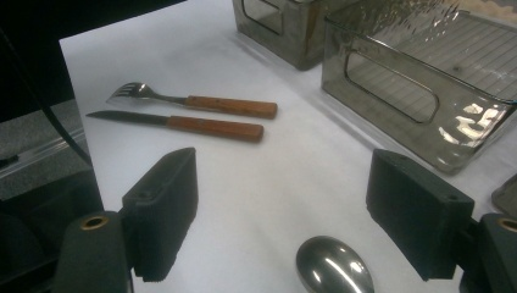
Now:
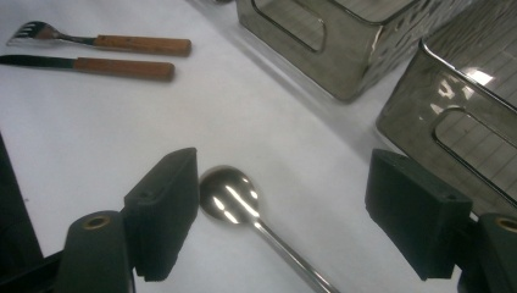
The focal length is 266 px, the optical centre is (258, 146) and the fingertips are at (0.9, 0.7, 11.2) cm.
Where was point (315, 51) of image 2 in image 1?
[418, 123]
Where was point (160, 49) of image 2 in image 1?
[248, 111]
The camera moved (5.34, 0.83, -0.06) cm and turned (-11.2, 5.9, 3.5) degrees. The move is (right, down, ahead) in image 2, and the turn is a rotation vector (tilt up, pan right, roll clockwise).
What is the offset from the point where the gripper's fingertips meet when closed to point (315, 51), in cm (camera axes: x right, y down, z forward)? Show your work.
Same point in image 1: (418, 123)
Lens distortion: small
Without the rotation = (418, 123) rotated by (11.2, -5.9, -3.5) degrees = (385, 63)
Parallax in x = 385 - 315 = 70 px
Pixels from centre = 385 - 258 = 127 px
Depth = (focal length · move right - pixels from centre · move ahead) / parallax = (266 · 5.34 - 127 · (-0.06)) / 70 = (1420.44 - (-7.62)) / 70 = 1428.06 / 70 = 20.4 cm
Right of the camera = (x - centre x) · depth / focal length = (315 - 258) · 20.4 / 266 = 4.4 cm
Down from the camera = (y - centre y) · depth / focal length = (51 - 146) · 20.4 / 266 = -7.3 cm
Offset = (right, down, depth) - fingertips = (4.4, -7.3, 20.4) - (0.9, 0.7, 11.2) = (3.5, -8.0, 9.2) cm
Between the fingers? no
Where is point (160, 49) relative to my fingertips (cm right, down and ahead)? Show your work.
Same point in image 1: (248, 111)
Lens distortion: small
Without the rotation = (248, 111) rotated by (11.2, -5.9, -3.5) degrees = (215, 57)
Parallax in x = 215 - 160 = 55 px
Pixels from centre = 215 - 258 = -43 px
Depth = (focal length · move right - pixels from centre · move ahead) / parallax = (266 · 5.34 - (-43) · (-0.06)) / 55 = (1420.44 - 2.58) / 55 = 1417.86 / 55 = 25.8 cm
Right of the camera = (x - centre x) · depth / focal length = (160 - 258) · 25.8 / 266 = -9.5 cm
Down from the camera = (y - centre y) · depth / focal length = (49 - 146) · 25.8 / 266 = -9.4 cm
Offset = (right, down, depth) - fingertips = (-9.5, -9.4, 25.8) - (0.9, 0.7, 11.2) = (-10.4, -10.1, 14.6) cm
Between the fingers? no
